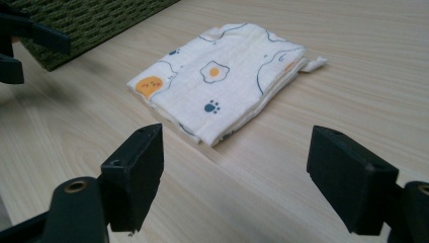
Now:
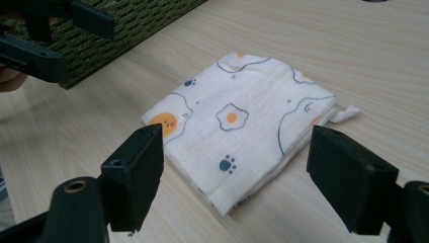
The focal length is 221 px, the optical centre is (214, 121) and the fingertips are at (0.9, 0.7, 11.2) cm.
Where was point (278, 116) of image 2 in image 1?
[256, 67]
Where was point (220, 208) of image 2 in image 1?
[205, 139]
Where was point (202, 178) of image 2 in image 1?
[189, 118]
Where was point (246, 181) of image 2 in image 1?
[229, 117]
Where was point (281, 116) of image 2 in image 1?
[258, 67]
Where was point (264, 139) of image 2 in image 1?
[244, 85]
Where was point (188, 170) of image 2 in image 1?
[175, 114]
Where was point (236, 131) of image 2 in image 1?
[218, 82]
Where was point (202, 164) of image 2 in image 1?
[188, 108]
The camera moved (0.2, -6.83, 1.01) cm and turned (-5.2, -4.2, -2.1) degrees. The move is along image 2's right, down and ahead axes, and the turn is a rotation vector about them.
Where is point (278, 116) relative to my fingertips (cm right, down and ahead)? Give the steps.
Same point in image 1: (256, 67)
Lens distortion: small
Without the rotation = (256, 67) rotated by (5.2, 4.2, 2.1) degrees = (277, 46)
Shift in y = 46 - 116 = -70 px
Pixels from centre = 46 - 121 = -75 px
Depth = (focal length * move down - pixels from centre * move ahead) / shift = (221 * (-6.83) - (-75) * 1.01) / (-70) = (-1509.43 - (-75.75)) / (-70) = -1433.68 / (-70) = 20.5 cm
Right of the camera = (x - centre x) * depth / focal length = (278 - 214) * 20.5 / 221 = 5.9 cm
Down from the camera = (y - centre y) * depth / focal length = (116 - 121) * 20.5 / 221 = -0.5 cm
From the fingertips = (right, down, depth) - fingertips = (5.9, -0.5, 20.5) - (0.9, 0.7, 11.2) = (5.0, -1.2, 9.3) cm
Would the fingertips close on that exact spot? no
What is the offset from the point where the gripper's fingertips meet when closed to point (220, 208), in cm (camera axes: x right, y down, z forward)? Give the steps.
Same point in image 1: (205, 139)
Lens distortion: small
Without the rotation = (205, 139) rotated by (5.2, 4.2, 2.1) degrees = (221, 119)
Shift in y = 119 - 208 = -89 px
Pixels from centre = 119 - 121 = -2 px
Depth = (focal length * move down - pixels from centre * move ahead) / shift = (221 * (-6.83) - (-2) * 1.01) / (-89) = (-1509.43 - (-2.02)) / (-89) = -1507.41 / (-89) = 16.9 cm
Right of the camera = (x - centre x) * depth / focal length = (220 - 214) * 16.9 / 221 = 0.5 cm
Down from the camera = (y - centre y) * depth / focal length = (208 - 121) * 16.9 / 221 = 6.7 cm
From the fingertips = (right, down, depth) - fingertips = (0.5, 6.7, 16.9) - (0.9, 0.7, 11.2) = (-0.4, 6.0, 5.7) cm
Would the fingertips close on that exact spot? no
